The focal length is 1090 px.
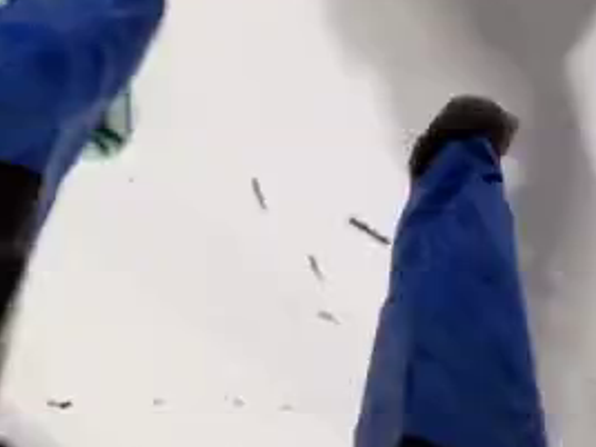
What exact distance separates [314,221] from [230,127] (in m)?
0.040

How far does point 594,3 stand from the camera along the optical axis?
289mm

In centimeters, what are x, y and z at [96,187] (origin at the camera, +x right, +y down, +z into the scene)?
(-6.7, -1.2, 37.6)

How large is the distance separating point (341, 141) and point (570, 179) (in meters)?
0.071

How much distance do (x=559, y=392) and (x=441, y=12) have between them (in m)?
0.119

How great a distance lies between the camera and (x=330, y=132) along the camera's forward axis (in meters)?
0.335

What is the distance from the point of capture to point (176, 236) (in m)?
0.368

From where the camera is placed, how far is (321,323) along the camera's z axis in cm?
35.4

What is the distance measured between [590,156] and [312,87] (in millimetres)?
87

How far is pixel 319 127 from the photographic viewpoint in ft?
1.101

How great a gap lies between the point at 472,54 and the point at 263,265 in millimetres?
100

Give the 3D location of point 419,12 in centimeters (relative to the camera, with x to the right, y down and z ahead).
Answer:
(3.5, -6.1, 31.1)

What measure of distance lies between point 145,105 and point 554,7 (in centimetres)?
13.8

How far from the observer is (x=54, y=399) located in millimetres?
409

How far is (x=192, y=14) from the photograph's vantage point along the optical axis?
1.126 ft

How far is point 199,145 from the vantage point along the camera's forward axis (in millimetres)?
355

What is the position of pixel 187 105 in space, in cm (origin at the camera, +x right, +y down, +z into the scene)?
(-3.5, -3.8, 35.3)

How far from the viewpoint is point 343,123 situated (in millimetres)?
332
